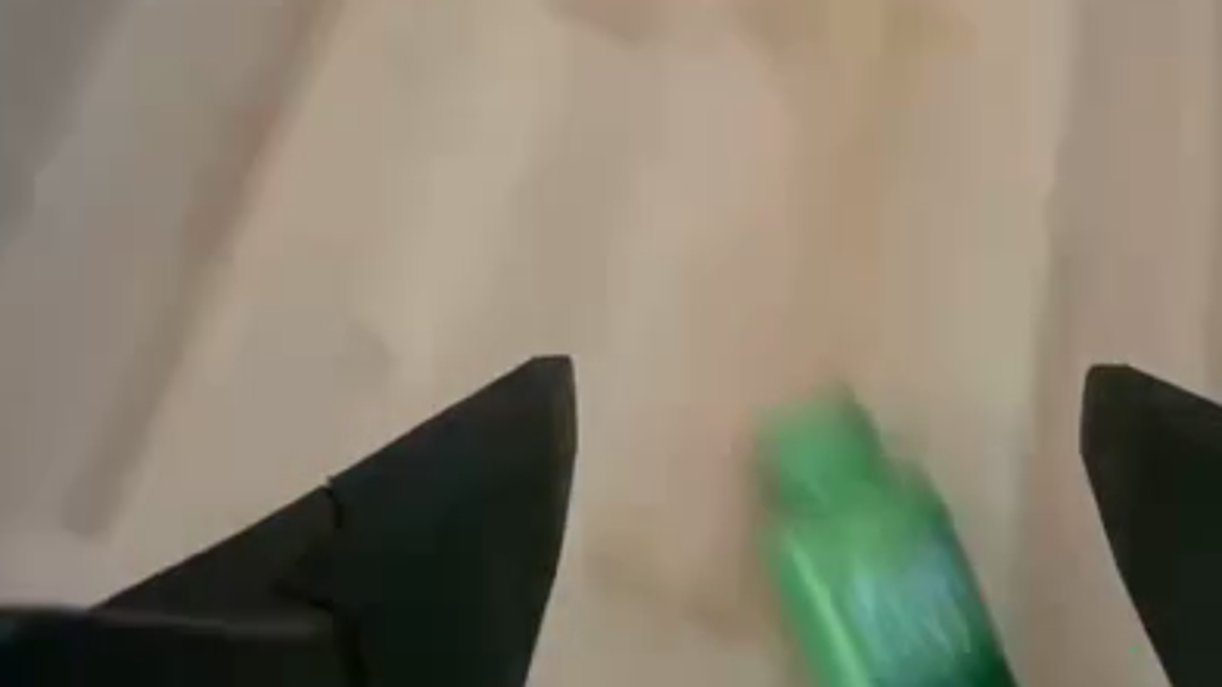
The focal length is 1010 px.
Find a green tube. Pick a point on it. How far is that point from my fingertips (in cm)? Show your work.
Where the fingertips would meet: pixel (832, 403), depth ≈ 11.0 cm
Green tube: pixel (884, 589), depth ≈ 19.4 cm
Ahead = object depth - fingertip depth = 19.4 - 11.0 = 8.4 cm
Right of the fingertips ≈ 1.8 cm
Down from the fingertips ≈ 5.1 cm
Total distance = √(ahead² + right² + down²) = √(8.4² + 1.8² + 5.1²) = 10.0 cm
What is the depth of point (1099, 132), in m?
0.277
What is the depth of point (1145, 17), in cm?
29.3
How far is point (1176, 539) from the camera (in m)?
0.088
